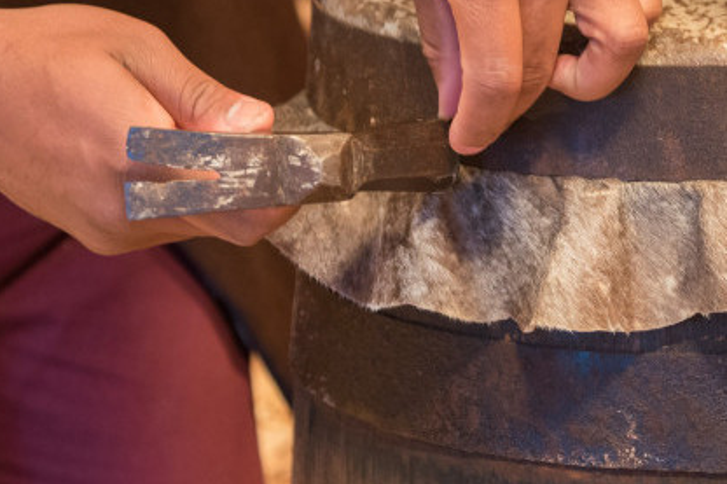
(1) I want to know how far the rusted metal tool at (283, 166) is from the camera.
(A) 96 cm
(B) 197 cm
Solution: (A) 96 cm
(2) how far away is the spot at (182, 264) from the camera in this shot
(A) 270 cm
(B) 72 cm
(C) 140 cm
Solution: (C) 140 cm
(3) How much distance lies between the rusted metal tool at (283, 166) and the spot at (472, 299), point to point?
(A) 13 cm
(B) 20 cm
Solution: (A) 13 cm
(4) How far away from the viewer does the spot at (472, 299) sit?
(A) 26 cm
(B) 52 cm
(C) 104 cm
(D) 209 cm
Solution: (C) 104 cm
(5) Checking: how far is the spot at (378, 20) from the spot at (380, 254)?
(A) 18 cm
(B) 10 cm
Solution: (B) 10 cm
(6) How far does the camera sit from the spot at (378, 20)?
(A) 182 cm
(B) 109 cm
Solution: (B) 109 cm
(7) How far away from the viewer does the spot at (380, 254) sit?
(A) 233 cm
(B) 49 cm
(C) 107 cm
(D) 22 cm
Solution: (C) 107 cm
